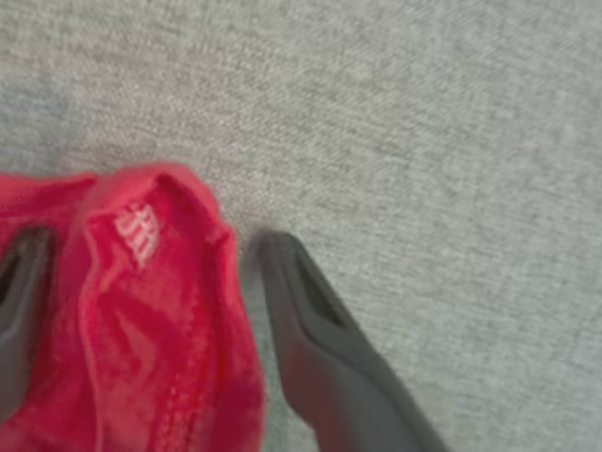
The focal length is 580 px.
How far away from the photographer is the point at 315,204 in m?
0.103

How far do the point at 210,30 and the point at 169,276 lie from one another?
4.0cm

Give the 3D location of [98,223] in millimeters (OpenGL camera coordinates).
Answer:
(-30, 0, -82)

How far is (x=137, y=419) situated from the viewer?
9.3 cm

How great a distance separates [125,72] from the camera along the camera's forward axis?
85 mm

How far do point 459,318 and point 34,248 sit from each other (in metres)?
0.079

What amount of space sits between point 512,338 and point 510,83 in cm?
4.8

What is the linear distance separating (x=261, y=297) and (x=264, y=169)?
0.86 inches

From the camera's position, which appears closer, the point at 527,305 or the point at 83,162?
the point at 83,162

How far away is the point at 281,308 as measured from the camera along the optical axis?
91 millimetres

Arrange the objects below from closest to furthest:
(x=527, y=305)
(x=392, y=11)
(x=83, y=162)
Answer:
1. (x=83, y=162)
2. (x=392, y=11)
3. (x=527, y=305)

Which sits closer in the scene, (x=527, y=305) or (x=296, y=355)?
(x=296, y=355)

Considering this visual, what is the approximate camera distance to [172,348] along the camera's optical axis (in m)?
0.094

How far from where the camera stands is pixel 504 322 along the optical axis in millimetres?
124

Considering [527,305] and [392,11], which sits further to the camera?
[527,305]

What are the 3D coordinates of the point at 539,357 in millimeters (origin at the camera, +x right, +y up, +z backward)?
(44, -25, -129)

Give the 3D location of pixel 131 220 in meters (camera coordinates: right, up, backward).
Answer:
(-0.026, 0.001, -0.086)

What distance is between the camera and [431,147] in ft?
0.365

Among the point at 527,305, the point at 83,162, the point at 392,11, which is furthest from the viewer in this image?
the point at 527,305

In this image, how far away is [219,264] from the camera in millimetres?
93

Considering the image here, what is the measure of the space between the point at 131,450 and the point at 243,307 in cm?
3.0

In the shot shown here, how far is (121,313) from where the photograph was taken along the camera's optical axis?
0.089 meters
